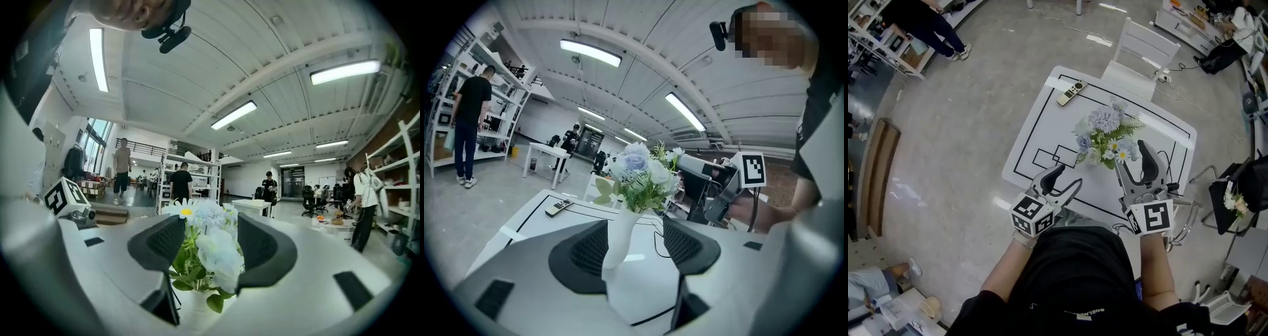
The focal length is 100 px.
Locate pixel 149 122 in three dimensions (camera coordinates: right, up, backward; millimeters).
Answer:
(-1958, 1378, -2717)

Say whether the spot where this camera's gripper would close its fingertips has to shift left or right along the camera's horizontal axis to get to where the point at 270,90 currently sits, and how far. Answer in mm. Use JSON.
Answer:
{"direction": "right", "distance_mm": 1146}

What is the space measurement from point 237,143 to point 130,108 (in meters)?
3.860

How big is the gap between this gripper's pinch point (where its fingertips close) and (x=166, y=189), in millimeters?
2859

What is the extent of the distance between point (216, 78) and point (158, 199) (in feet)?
10.376

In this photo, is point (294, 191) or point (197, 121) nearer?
point (197, 121)

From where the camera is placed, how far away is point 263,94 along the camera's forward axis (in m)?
1.576

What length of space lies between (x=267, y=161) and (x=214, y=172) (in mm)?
3143

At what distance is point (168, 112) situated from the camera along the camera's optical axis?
91.91 inches

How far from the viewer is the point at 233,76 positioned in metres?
1.318

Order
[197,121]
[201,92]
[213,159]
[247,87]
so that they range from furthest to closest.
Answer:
1. [213,159]
2. [197,121]
3. [201,92]
4. [247,87]

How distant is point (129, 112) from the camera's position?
7.235 ft

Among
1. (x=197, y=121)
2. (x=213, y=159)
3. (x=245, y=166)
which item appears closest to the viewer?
(x=197, y=121)

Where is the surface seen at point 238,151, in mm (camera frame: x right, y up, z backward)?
(1403, 720, -4854)

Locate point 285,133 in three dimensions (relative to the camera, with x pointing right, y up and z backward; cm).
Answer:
(232.6, 100.1, -258.9)

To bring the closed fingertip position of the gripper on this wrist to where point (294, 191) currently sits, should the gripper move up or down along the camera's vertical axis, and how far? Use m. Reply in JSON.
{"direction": "down", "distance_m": 1.465}

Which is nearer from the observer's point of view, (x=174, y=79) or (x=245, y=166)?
(x=174, y=79)

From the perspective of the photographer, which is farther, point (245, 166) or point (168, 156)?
point (245, 166)

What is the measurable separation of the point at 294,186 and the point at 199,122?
6.121 metres

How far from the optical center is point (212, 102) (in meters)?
1.989

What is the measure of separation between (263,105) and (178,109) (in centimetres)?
204.7

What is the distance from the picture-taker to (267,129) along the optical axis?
9.140ft

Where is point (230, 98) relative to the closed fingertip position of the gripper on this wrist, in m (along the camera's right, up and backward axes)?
(0.370, 1.321, -1.527)

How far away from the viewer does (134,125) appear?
2456 mm

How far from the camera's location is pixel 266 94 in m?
1.561

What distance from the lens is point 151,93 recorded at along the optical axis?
1671mm

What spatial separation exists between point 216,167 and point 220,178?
54.3 centimetres
